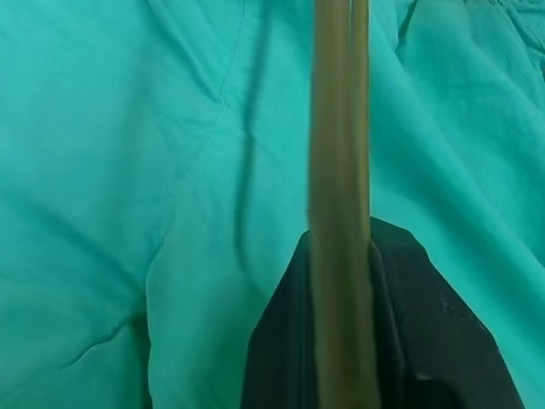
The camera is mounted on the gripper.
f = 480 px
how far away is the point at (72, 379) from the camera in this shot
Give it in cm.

13.4

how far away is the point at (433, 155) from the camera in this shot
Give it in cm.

17.2

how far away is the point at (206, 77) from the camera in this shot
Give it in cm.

18.1

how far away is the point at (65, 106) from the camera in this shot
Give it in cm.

16.8

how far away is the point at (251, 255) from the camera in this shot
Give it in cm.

15.6

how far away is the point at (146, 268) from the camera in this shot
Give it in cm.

14.8

